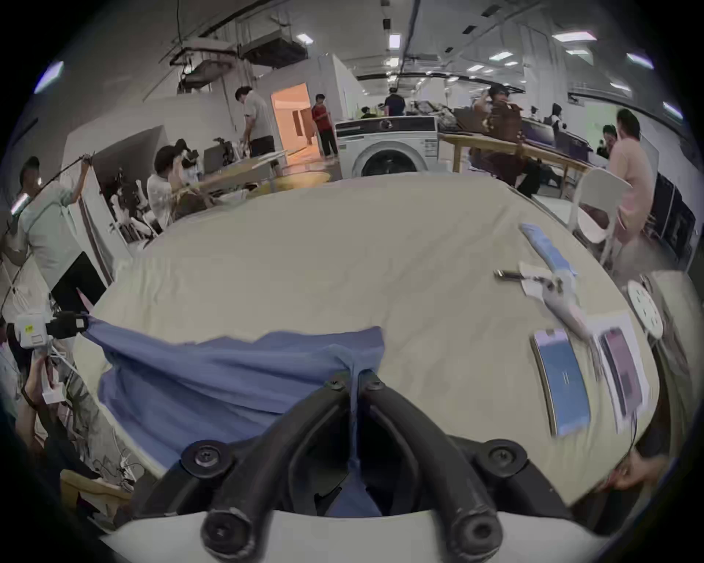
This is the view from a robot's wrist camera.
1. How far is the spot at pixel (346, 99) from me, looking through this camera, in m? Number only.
4.539
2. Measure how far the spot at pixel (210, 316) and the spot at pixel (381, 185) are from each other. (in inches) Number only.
30.1
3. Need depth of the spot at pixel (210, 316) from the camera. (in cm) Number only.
35.6
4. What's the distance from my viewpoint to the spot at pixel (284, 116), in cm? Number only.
464.8
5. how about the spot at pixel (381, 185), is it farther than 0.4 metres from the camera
yes
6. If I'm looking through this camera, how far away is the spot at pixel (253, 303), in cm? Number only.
36.6
